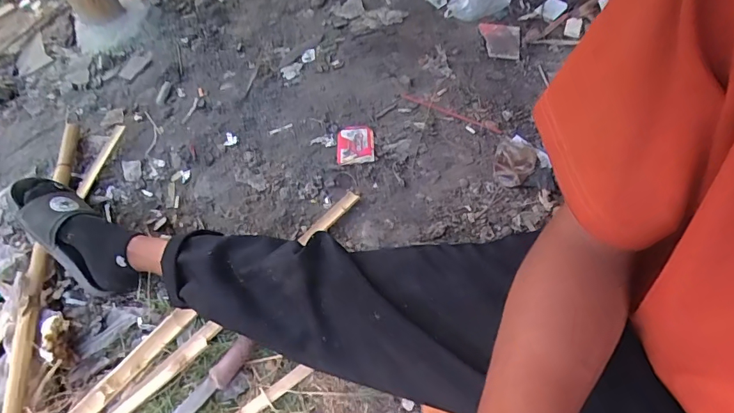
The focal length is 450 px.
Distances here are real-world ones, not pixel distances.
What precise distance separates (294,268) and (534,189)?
20.99 inches

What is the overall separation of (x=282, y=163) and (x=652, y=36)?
2.585 ft

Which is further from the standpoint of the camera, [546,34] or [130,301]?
[546,34]

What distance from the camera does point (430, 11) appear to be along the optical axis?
124.5cm

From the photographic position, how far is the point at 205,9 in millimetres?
1480

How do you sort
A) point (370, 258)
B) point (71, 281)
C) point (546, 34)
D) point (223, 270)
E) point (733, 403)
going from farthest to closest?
point (546, 34), point (71, 281), point (223, 270), point (370, 258), point (733, 403)

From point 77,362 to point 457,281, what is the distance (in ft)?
2.151

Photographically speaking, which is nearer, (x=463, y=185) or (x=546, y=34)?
(x=463, y=185)

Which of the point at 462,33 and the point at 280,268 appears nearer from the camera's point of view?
the point at 280,268

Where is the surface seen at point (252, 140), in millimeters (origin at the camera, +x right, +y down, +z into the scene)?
(-253, -145, 1008)

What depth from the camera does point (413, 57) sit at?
1121mm

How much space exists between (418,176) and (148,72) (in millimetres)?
808

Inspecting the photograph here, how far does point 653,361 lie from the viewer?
0.304 meters

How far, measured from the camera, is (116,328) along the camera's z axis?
0.776 metres

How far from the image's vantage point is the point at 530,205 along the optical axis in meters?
0.864

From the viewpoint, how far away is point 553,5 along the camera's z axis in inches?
47.80

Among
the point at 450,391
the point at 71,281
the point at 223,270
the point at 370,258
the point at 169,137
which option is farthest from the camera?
the point at 169,137

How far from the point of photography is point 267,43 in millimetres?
1236

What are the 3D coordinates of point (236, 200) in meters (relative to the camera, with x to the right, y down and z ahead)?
(-0.258, -0.012, 0.897)

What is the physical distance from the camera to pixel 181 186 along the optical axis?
0.956m

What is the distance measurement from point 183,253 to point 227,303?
0.432 ft

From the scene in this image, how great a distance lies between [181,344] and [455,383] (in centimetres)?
51.2

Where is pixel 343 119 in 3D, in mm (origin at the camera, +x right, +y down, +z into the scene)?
(-55, -199, 1034)
